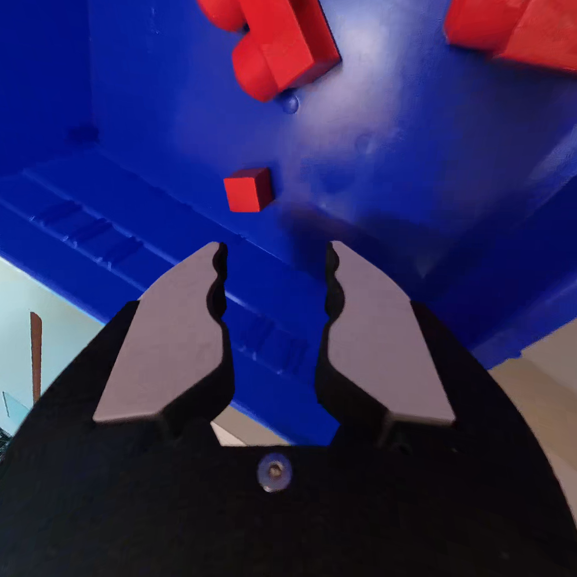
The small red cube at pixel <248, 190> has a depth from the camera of 164mm.
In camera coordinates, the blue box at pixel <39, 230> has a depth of 156mm.
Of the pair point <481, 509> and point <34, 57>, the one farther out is point <34, 57>.
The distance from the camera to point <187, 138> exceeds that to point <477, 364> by 105mm.
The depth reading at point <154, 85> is 167mm.
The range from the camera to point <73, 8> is 148mm.
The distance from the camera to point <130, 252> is 169mm.
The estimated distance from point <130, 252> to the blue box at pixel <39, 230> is 48mm.
